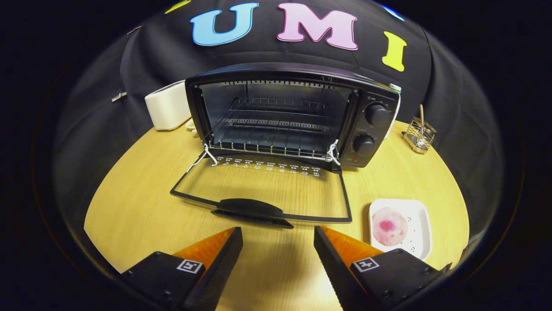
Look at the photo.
How far does the black toaster oven @ x=371, y=127 lie from the point of view of this shot, in cm?
21

whether the white appliance @ x=168, y=106 is farther from the viewer than point x=241, y=202
Answer yes or no.
yes

Which one's further back, point x=355, y=66 or point x=176, y=137?
point x=355, y=66

How far does the camera sit from point x=384, y=86, in cm?
16

